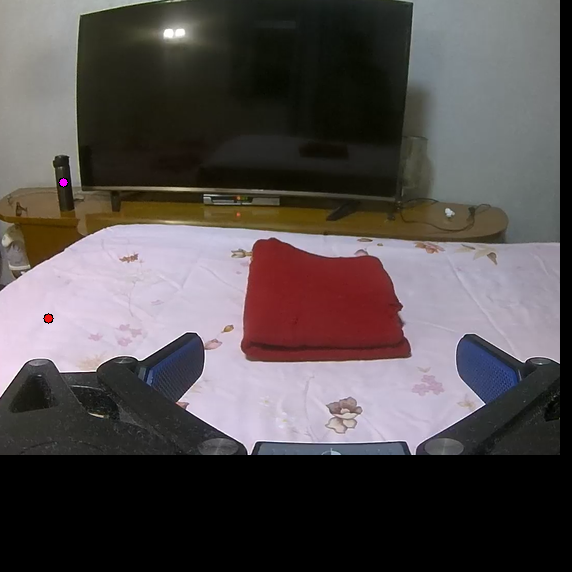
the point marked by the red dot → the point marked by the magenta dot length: 90 centimeters
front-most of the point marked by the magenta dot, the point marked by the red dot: the point marked by the red dot
